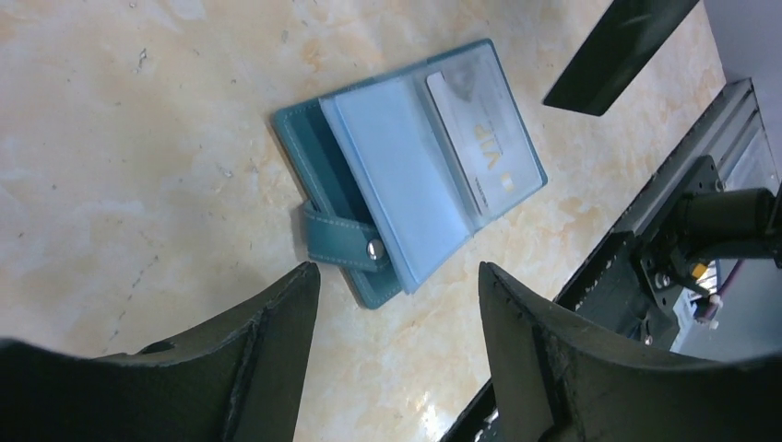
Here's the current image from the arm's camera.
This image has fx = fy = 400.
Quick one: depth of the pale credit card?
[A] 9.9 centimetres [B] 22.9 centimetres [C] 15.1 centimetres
B
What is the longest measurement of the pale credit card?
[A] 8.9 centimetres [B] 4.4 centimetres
A
